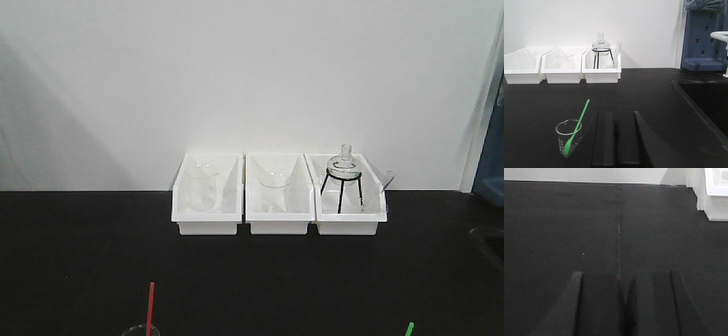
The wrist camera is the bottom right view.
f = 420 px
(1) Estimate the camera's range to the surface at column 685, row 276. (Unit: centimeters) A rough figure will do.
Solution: 54 cm
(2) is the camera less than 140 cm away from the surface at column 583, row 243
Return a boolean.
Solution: true
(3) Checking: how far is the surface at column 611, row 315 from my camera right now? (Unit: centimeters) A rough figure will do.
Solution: 10 cm
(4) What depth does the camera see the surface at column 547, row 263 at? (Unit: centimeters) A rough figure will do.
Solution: 56 cm
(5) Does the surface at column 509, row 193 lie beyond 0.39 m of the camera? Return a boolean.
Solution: true
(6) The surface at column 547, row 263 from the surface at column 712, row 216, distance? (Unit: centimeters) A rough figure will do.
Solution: 30 cm
